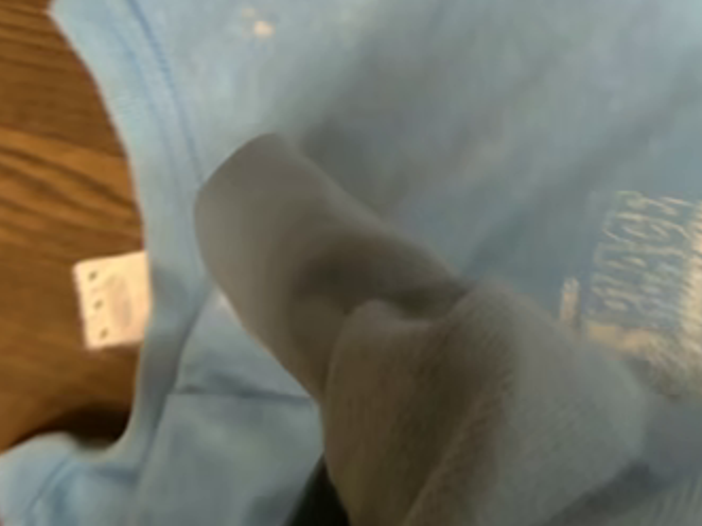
Operator: If I'm looking through this camera, how far away is the surface at (x=550, y=166) (millimetres)? Answer in JSON.
Robot: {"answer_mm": 188}
Operator: Estimate the distance from the camera to the surface at (x=384, y=149). Give it in millimetres. Answer in JSON.
Robot: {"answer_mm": 192}
Operator: Is it more than 100 mm from the camera to the surface at (x=20, y=270)? Answer in JSON.
Robot: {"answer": true}
Operator: Tell me how far into the scene the surface at (x=187, y=149) sits, measured from the camera. Give it in millimetres. Answer in JSON.
Robot: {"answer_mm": 201}
